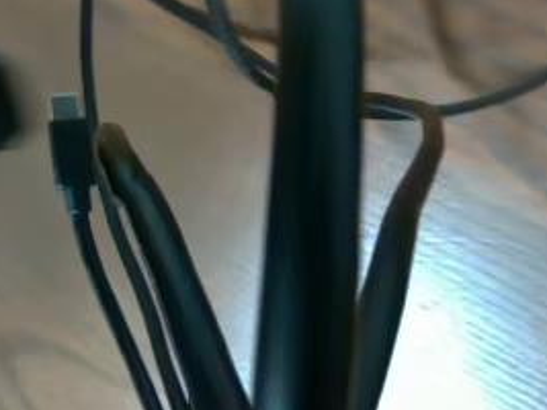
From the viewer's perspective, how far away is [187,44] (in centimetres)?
31.5

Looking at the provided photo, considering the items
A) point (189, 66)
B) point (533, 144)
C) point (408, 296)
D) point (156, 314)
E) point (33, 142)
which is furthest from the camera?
point (33, 142)

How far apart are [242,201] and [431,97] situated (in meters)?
0.099

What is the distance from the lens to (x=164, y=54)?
0.321 metres

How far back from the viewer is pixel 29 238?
0.384 m

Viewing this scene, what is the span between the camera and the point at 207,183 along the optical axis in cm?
31.8

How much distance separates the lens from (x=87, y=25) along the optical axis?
34.3 cm

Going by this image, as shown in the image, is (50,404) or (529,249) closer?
(529,249)

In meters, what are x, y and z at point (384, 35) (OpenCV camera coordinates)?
(0.044, -0.067, 0.268)

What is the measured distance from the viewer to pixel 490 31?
248 mm

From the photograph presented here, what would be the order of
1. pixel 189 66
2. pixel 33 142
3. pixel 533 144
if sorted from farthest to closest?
pixel 33 142
pixel 189 66
pixel 533 144

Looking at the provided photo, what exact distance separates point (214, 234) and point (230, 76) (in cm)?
7.5

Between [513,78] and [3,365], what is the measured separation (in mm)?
340

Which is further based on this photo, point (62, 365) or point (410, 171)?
point (62, 365)

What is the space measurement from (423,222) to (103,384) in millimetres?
208

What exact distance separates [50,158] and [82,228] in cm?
5.0

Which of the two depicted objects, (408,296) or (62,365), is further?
(62,365)

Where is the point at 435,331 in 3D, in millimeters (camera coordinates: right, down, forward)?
(67, 52, 272)

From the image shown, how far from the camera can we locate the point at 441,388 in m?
0.273

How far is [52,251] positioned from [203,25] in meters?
0.159

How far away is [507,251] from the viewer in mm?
254

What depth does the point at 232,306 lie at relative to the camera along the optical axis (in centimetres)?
32.0

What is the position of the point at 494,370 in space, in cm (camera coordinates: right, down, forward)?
(8.8, 6.6, 26.2)
